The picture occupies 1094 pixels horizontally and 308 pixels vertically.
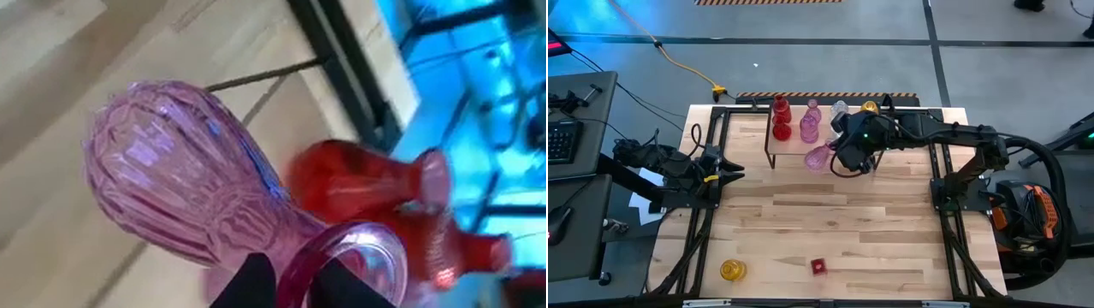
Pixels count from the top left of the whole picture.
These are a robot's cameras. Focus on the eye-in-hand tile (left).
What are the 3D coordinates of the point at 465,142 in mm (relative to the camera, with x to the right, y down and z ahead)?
(1194, -67, 3058)

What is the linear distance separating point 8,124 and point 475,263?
350 millimetres

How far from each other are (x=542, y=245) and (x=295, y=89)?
3897 millimetres

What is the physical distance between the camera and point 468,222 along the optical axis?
3036 mm

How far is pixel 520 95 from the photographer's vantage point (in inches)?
134.48

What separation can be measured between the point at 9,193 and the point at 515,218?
11.614ft

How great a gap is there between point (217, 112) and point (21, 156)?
26.9 centimetres

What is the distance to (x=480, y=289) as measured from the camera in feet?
10.19

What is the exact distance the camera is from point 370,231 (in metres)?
0.11

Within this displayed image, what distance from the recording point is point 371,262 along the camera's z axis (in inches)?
4.56

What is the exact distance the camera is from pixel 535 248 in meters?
3.56

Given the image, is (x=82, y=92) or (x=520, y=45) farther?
(x=520, y=45)

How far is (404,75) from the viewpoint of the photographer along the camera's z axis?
0.80m

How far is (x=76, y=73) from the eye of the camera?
15.34 inches

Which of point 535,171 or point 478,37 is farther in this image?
point 535,171

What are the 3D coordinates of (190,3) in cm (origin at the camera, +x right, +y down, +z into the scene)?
(-8.4, -15.1, 48.6)

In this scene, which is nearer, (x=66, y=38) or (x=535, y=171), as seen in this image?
(x=66, y=38)
